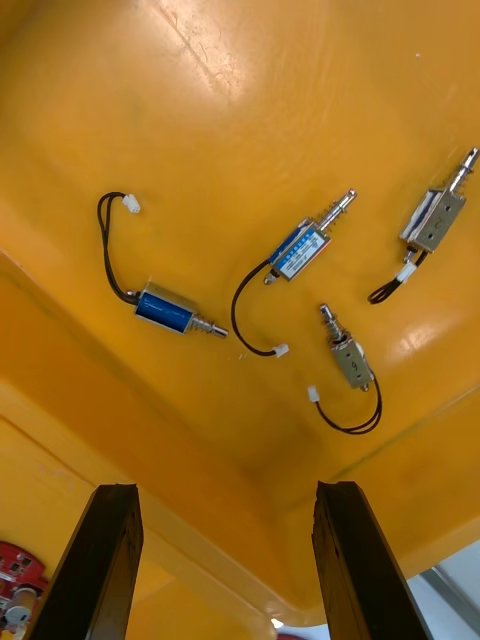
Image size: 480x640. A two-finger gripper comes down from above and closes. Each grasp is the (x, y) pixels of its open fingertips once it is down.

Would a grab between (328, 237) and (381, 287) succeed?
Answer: No

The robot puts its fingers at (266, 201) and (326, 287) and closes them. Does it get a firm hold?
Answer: Yes

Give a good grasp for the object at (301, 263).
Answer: [[274, 220], [321, 268]]

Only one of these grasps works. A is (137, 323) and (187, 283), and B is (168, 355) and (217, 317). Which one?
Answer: A

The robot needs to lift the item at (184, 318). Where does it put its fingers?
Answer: [[145, 334], [180, 275]]

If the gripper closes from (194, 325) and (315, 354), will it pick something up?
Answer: No

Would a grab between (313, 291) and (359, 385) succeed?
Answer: Yes

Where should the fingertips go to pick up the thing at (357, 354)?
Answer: [[310, 355], [369, 324]]

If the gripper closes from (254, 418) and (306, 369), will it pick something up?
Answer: No

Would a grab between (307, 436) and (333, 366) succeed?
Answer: No

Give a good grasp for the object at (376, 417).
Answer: [[303, 438], [353, 390]]

